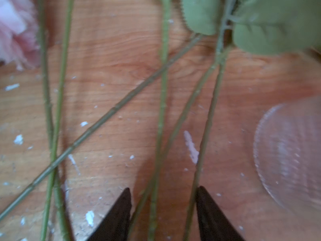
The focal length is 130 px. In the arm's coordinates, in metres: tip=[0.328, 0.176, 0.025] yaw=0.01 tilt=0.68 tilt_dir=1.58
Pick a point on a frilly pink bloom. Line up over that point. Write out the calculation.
Frilly pink bloom: at (8, 31)
Spot straight below the gripper: (163, 187)
Offset right in the image ≈ -0.108 m
Offset up in the image ≈ 0.103 m
Image right, in the arm's axes = (cos(yaw), sin(yaw)) = (cos(0.01), sin(0.01)) = (1.000, 0.010)
Image up, in the arm's axes = (-sin(yaw), cos(yaw)) = (-0.010, 1.000)
Move = offset right · image right + offset up · image up = -0.108 · (1.000, 0.010) + 0.103 · (-0.010, 1.000) = (-0.109, 0.102) m
Goal = tip + move = (0.328, 0.176) + (-0.109, 0.102) = (0.219, 0.278) m
Length of the move = √((-0.109)² + 0.102²) = 0.149 m
Already lined up (within 0.02 m)? 0.149 ≥ 0.02, so no
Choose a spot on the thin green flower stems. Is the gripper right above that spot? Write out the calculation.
Thin green flower stems: at (162, 104)
Spot straight below the gripper: (163, 187)
Offset right in the image ≈ 0.000 m
Offset up in the image ≈ 0.064 m
Image right, in the arm's axes = (cos(yaw), sin(yaw)) = (cos(0.01), sin(0.01)) = (1.000, 0.010)
Image up, in the arm's axes = (-sin(yaw), cos(yaw)) = (-0.010, 1.000)
Move = offset right · image right + offset up · image up = 0.000 · (1.000, 0.010) + 0.064 · (-0.010, 1.000) = (-0.001, 0.064) m
Goal = tip + move = (0.328, 0.176) + (-0.001, 0.064) = (0.327, 0.240) m
Length of the move = √((-0.001)² + 0.064²) = 0.064 m
Lined up (within 0.02 m)? 0.064 ≥ 0.02, so no
